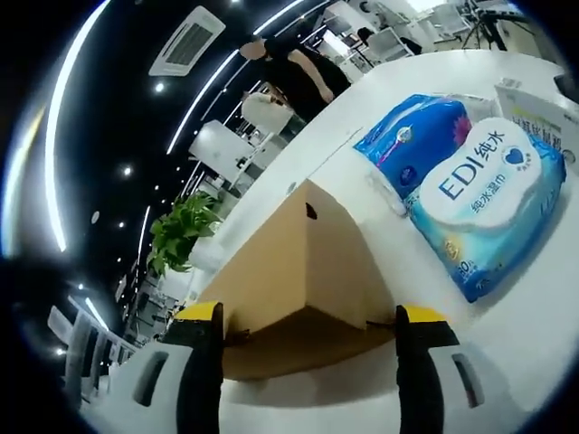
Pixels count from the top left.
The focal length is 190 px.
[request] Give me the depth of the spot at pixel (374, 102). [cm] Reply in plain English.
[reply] It's roughly 42.1cm from the lens.
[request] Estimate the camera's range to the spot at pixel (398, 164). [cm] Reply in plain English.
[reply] I'd estimate 16.3cm.
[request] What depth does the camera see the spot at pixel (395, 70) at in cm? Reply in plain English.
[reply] That's 46.4cm.
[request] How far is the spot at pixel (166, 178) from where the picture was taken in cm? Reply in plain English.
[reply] Somewhere near 438.6cm.
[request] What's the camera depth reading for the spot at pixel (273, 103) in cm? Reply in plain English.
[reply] It's about 215.4cm away.
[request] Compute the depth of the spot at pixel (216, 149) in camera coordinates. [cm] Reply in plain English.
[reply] Depth: 499.4cm.
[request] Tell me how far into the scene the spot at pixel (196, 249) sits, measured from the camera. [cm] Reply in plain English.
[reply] 62.6cm.
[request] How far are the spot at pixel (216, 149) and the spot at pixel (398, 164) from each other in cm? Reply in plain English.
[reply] roughly 592.4cm
